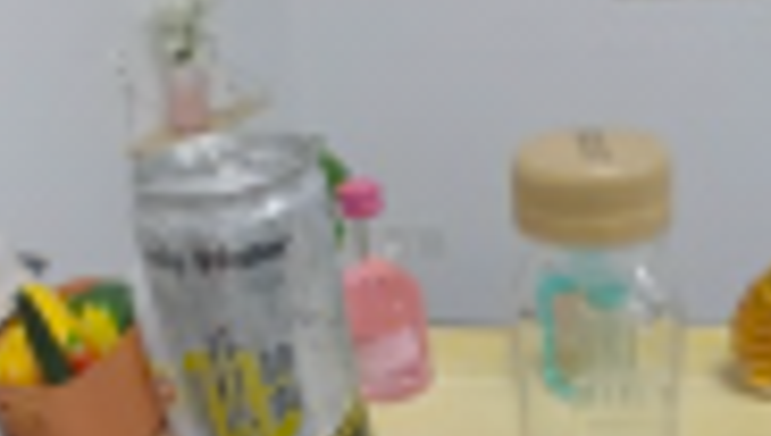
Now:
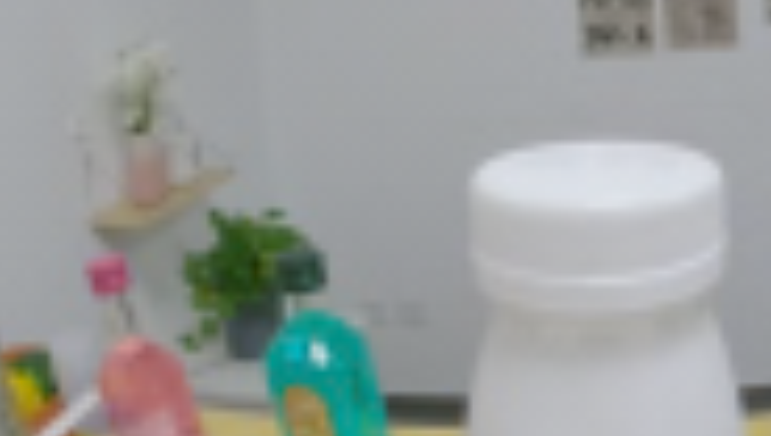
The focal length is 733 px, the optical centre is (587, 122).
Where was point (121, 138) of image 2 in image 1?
[163, 66]
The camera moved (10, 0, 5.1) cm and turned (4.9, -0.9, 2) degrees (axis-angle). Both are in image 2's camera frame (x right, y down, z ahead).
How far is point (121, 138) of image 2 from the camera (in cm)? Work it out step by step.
In image 1: (163, 66)
Lens distortion: too large to triangulate
Depth ≈ 129.7 cm
